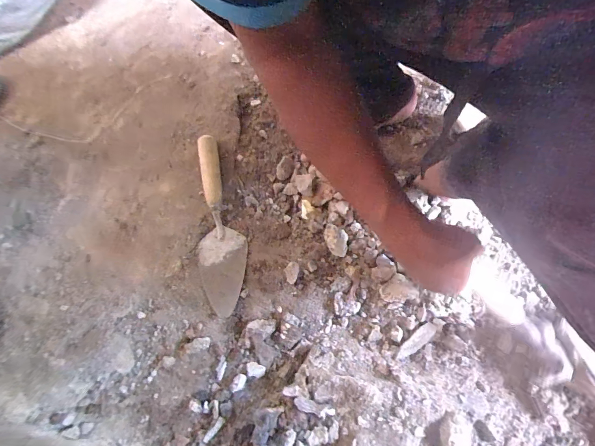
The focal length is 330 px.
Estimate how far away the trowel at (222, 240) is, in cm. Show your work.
Edges: (216, 140), (216, 314)
True size ≈ 30.3 cm
Apparent size = 314 − 140 = 174 px
Distance = focal length × true size / apparent size = 330 × 30.3 / 174 = 57.5 cm
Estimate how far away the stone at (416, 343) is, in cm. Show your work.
Edges: (397, 360), (434, 323)
True size ≈ 7.5 cm
Apparent size = √((434 − 397)² + (360 − 323)²) = 52 px
Distance = focal length × true size / apparent size = 330 × 7.5 / 52 = 47.6 cm
